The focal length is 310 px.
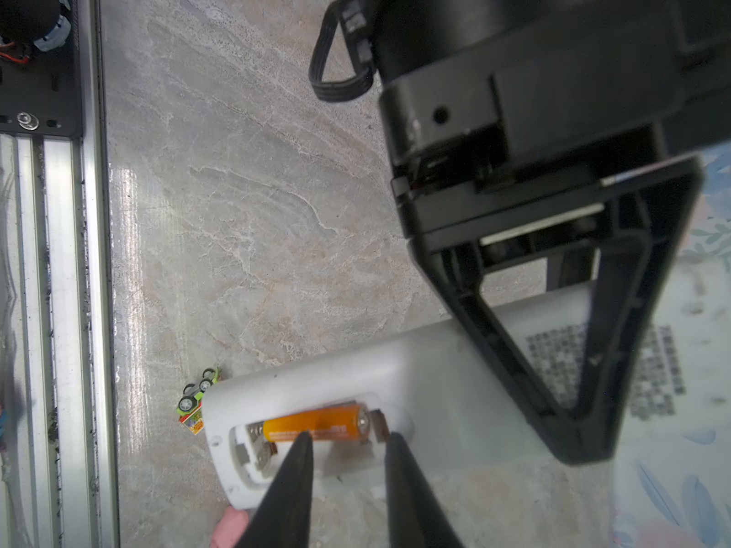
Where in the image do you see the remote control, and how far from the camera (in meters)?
(437, 379), 0.104 meters

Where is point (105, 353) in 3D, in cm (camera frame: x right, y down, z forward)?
(-25.7, 7.3, 28.9)

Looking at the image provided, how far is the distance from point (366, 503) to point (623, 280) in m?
0.41

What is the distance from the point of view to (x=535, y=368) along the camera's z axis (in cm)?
9.8

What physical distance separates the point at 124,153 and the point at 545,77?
0.36 m

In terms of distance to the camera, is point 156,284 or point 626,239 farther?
point 156,284

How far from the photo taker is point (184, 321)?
311 mm

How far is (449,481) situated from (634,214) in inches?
17.72

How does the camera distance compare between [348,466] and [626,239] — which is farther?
[348,466]

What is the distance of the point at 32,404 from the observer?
26.7 cm

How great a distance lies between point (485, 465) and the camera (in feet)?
0.34

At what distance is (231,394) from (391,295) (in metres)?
0.29

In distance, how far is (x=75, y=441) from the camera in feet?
0.92

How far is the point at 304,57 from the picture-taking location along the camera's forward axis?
349mm

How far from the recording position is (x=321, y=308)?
362mm

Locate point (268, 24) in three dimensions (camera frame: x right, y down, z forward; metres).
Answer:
(-0.109, -0.259, 0.335)

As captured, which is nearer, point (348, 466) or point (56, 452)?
point (348, 466)

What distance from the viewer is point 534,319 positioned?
99mm
